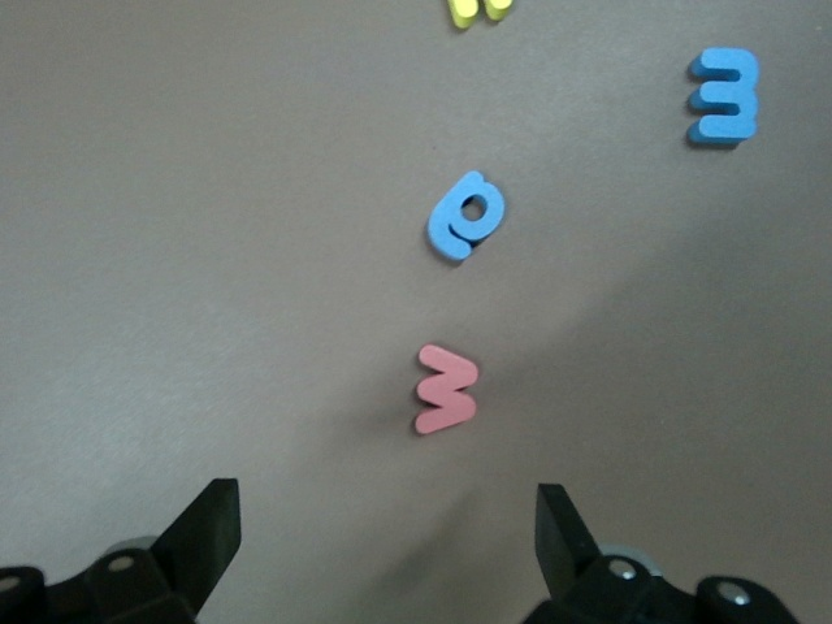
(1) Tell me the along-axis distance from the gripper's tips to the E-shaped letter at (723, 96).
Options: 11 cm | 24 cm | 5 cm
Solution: 5 cm
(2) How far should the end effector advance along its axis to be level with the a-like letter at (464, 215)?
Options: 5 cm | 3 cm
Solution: 5 cm
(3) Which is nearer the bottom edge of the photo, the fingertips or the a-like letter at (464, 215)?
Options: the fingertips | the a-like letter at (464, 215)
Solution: the fingertips
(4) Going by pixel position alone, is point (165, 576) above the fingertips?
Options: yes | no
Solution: no
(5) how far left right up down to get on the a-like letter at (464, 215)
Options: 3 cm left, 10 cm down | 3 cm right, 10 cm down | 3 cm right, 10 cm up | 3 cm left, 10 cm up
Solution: 3 cm right, 10 cm up
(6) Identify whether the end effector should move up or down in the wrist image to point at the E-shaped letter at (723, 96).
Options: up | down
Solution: up
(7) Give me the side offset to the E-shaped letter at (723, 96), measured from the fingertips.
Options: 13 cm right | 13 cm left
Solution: 13 cm right
